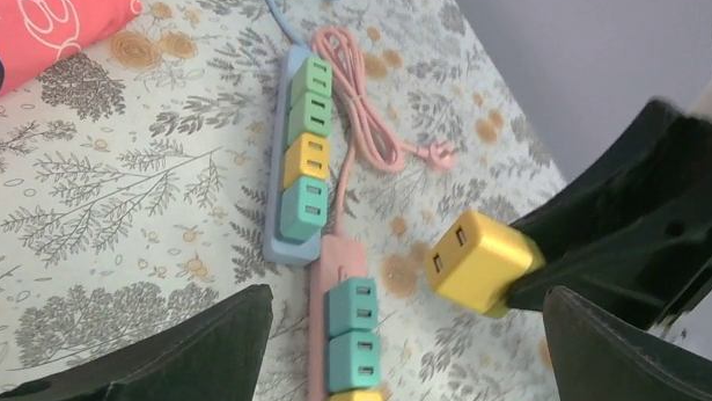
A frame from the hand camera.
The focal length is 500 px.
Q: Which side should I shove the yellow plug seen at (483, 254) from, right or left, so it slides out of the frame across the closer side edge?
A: Left.
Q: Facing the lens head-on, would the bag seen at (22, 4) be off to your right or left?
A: Right.
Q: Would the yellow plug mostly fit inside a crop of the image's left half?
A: No.
